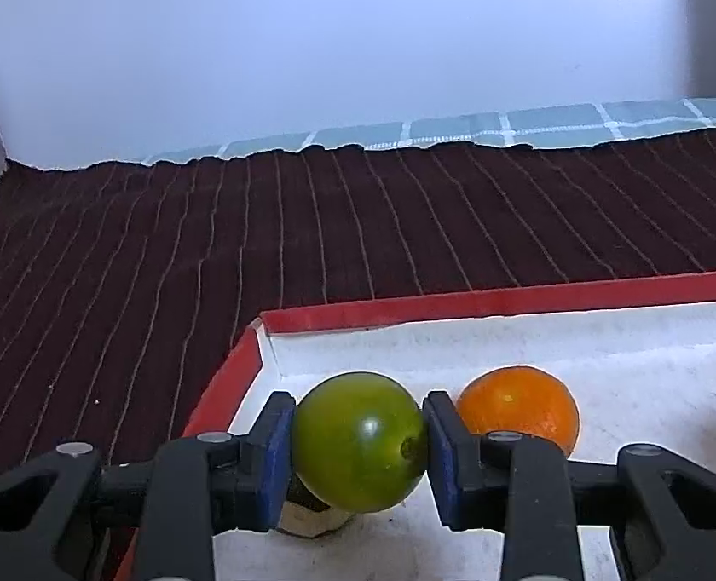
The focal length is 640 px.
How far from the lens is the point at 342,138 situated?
56.0cm

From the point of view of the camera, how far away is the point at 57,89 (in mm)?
941

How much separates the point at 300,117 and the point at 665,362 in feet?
2.371

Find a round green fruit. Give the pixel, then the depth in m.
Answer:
(361, 441), 0.131 m

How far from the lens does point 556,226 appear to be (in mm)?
362

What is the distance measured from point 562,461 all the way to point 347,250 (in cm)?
29.2

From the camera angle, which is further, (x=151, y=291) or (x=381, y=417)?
(x=151, y=291)

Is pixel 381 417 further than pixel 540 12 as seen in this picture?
No

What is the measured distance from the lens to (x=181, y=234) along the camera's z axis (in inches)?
17.21

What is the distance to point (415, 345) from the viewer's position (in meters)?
0.261

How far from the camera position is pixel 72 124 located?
3.191ft

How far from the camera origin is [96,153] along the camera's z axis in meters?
0.989

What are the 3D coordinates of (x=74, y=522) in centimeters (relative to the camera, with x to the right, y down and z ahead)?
(-3.8, 3.2, 7.6)

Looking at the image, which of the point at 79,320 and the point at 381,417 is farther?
the point at 79,320

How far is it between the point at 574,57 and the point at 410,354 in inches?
24.80

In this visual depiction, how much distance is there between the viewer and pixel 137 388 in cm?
29.3

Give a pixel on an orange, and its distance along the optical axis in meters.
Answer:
[523, 407], 0.200 meters

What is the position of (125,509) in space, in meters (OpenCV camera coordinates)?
(-0.037, 0.035, 0.093)

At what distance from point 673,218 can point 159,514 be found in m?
0.352
